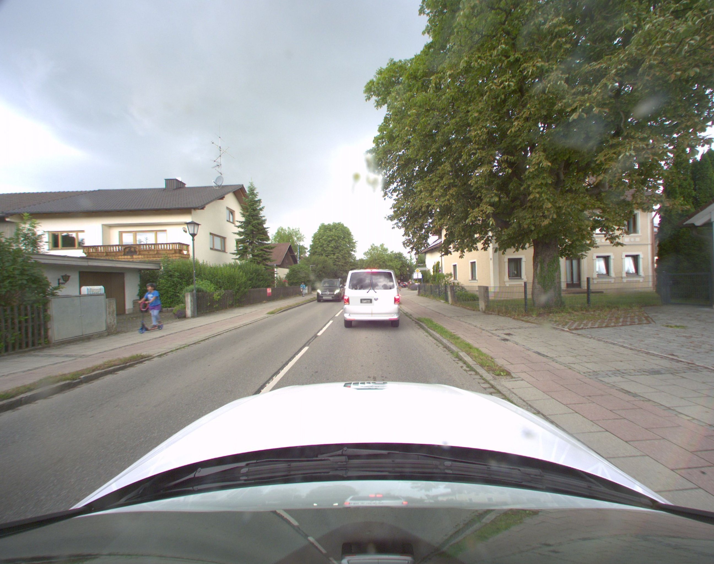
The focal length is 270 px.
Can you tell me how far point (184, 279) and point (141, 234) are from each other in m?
8.24

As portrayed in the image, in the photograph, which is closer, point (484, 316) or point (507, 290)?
point (484, 316)

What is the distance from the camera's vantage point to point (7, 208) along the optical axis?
19787 mm

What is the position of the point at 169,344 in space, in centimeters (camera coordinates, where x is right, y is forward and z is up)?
(-510, 710, -169)

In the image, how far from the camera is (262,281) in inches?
821

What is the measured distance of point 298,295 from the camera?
29.3 metres

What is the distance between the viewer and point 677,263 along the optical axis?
11.5m

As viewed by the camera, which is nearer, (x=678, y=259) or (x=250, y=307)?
(x=678, y=259)

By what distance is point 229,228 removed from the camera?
24.2m

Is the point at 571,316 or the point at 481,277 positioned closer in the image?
the point at 571,316

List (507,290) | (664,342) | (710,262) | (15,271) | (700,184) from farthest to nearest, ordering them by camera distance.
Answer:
(507,290)
(700,184)
(710,262)
(15,271)
(664,342)

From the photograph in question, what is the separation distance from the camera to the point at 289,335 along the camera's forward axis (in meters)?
7.79

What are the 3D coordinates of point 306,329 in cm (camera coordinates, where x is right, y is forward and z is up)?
(-183, 882, -161)

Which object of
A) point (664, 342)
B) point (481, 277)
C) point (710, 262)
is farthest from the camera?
point (481, 277)

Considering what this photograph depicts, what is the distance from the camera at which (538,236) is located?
9449 millimetres

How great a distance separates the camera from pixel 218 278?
15.8m

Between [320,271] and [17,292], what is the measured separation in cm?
3661

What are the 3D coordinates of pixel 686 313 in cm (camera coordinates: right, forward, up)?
(894, 737, -90)

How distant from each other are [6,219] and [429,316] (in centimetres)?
2982

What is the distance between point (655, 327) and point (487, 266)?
486 inches

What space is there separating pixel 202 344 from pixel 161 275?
490 inches

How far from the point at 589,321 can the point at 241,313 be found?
1367 centimetres

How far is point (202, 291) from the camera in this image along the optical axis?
12.8 metres
